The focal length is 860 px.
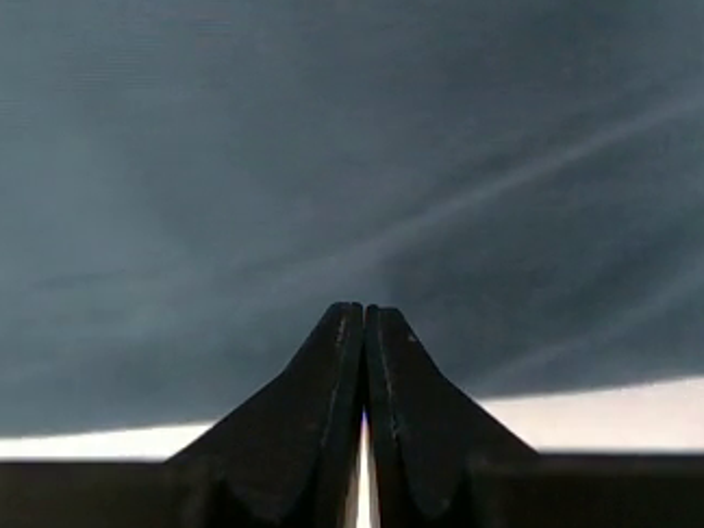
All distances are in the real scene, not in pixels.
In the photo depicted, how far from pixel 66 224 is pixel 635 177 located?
10.2cm

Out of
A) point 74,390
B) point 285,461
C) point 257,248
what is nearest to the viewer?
point 285,461

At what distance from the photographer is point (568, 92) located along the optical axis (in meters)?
0.14

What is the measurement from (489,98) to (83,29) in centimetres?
6.6

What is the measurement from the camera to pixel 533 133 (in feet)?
0.47

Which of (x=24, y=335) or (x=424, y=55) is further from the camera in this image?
(x=24, y=335)

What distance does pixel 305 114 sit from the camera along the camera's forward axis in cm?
14.0

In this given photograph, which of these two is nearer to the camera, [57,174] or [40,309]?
[57,174]

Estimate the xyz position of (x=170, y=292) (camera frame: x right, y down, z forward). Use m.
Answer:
(-0.035, 0.005, 0.166)

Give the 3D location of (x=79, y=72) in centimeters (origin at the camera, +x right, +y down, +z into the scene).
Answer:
(-4.4, -3.1, 13.8)

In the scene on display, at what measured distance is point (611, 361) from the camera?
0.571ft

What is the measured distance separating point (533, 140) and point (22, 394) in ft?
0.39

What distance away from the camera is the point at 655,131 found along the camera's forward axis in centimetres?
14.2

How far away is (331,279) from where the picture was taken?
163 millimetres

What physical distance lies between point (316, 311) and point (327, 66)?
0.05 metres

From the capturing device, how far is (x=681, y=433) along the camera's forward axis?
0.19 metres

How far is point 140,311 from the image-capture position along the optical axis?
16.9 centimetres

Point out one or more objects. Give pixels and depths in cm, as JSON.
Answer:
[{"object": "blue-grey cloth", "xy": [329, 9], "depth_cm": 13.0}]
